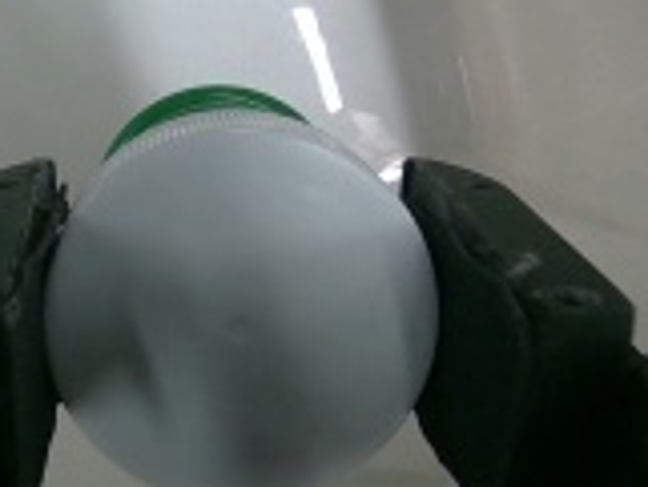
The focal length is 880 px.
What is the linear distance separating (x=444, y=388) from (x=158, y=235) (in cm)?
3.2

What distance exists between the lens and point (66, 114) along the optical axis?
21.8 cm

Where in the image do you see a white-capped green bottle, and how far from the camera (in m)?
(235, 307), 0.087 m

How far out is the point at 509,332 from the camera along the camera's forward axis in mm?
79

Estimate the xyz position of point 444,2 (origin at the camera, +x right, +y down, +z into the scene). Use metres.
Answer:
(0.030, -0.062, 0.228)

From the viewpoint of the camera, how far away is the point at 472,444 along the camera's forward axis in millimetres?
86

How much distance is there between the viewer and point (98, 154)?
222 millimetres

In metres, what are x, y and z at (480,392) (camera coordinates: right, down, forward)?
(0.014, 0.013, 0.084)

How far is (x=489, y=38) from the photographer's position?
23.0 cm

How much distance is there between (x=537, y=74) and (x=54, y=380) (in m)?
0.166

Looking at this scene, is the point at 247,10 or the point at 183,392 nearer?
the point at 183,392

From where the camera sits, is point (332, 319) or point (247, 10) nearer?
point (332, 319)

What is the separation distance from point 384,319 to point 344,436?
0.013 m

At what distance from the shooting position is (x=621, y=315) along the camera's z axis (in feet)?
0.255

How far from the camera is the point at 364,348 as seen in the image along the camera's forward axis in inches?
3.54

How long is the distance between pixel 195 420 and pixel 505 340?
3.1cm

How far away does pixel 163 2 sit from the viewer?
0.216 metres

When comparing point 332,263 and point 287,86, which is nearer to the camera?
point 332,263
